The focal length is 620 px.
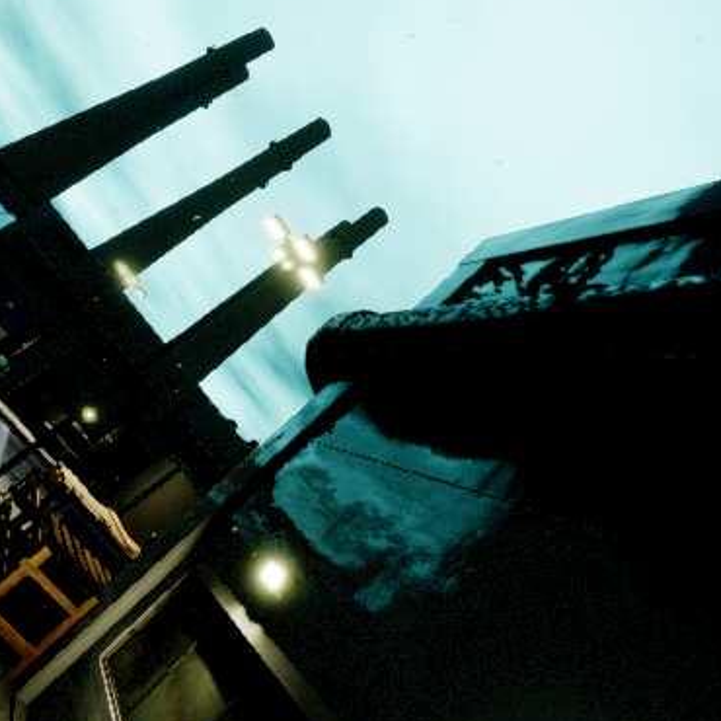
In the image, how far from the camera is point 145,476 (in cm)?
2317

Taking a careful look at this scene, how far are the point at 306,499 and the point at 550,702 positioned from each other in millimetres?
5002

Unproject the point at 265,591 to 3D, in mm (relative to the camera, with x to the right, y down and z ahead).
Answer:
(-1048, 2611, 7465)

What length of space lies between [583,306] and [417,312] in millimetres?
3030

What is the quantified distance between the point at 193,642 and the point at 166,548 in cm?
230

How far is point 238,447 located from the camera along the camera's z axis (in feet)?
168

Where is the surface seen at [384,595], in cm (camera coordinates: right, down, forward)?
(26, 220, 609)

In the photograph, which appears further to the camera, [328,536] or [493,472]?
[328,536]

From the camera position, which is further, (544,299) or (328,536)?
(328,536)

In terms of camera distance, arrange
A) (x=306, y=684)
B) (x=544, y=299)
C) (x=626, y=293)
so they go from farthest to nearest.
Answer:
(x=544, y=299) > (x=306, y=684) > (x=626, y=293)

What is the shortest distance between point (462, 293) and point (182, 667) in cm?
759

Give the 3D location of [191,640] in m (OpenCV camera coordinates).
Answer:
(-1.97, 3.29, 7.86)

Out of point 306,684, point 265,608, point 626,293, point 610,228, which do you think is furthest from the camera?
point 610,228

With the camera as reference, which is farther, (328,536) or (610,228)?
(610,228)

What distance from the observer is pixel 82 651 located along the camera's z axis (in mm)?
9054

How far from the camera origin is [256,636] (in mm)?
6853

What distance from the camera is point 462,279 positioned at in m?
12.1

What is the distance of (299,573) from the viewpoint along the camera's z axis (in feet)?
24.1

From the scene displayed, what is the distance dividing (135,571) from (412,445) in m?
4.72

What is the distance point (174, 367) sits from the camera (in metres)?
48.9

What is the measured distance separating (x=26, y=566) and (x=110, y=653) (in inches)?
67.5

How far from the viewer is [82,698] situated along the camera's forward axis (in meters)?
8.03

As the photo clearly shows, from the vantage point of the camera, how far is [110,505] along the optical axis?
2233cm
